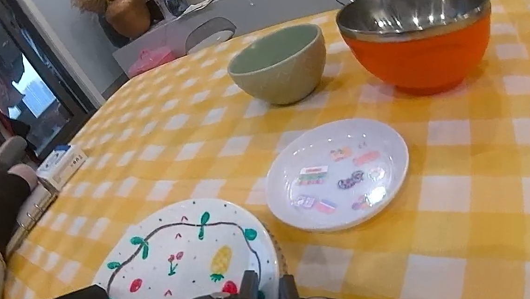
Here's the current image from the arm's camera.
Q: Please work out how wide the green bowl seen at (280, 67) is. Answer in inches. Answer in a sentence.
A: To grasp the green bowl seen at (280, 67), the gripper must open about 3.4 in.
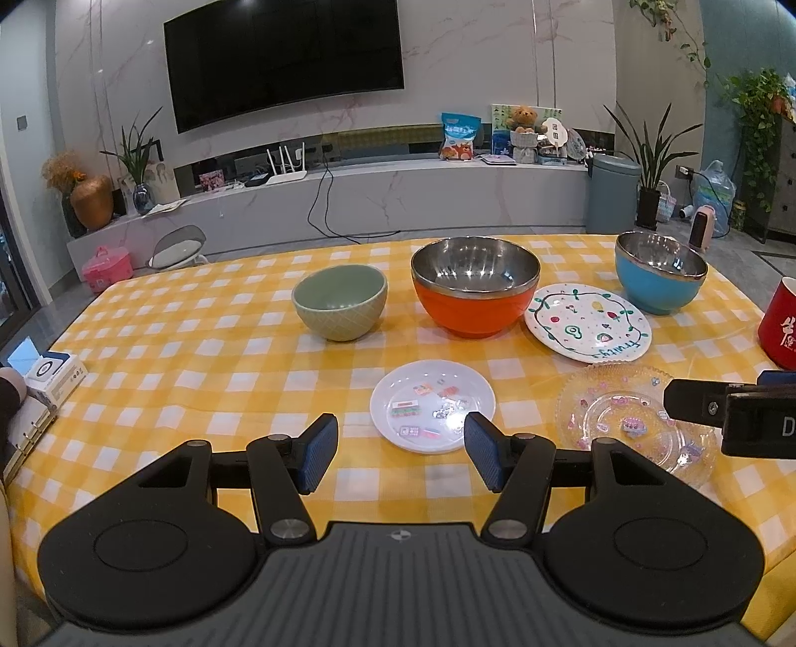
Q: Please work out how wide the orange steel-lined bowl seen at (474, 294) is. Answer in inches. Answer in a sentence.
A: To grasp the orange steel-lined bowl seen at (474, 294), the gripper must open about 4.4 in.
